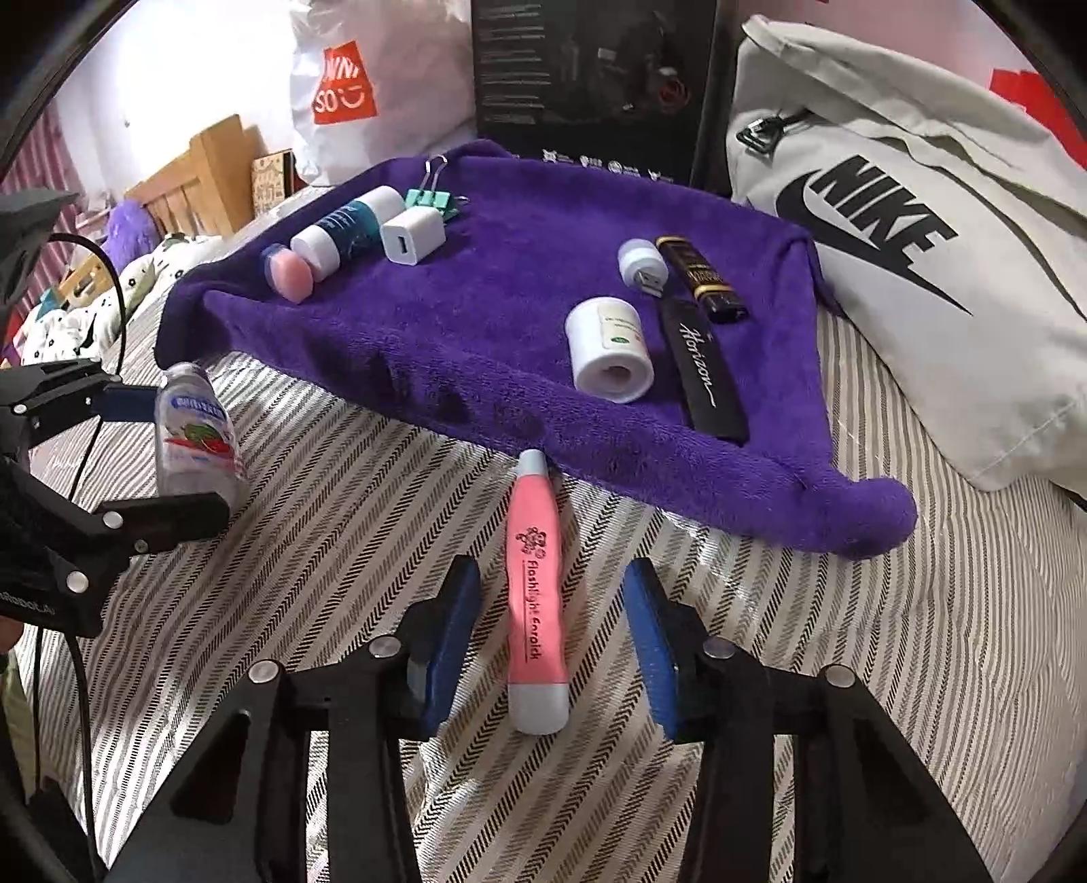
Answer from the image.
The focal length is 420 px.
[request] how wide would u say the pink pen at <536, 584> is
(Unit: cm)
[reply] 1.5
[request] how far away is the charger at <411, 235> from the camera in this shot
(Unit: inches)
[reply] 8.0
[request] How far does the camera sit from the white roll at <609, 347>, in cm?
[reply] 13.7
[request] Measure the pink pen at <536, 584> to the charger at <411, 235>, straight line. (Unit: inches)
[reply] 7.9
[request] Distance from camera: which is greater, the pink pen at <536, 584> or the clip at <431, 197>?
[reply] clip
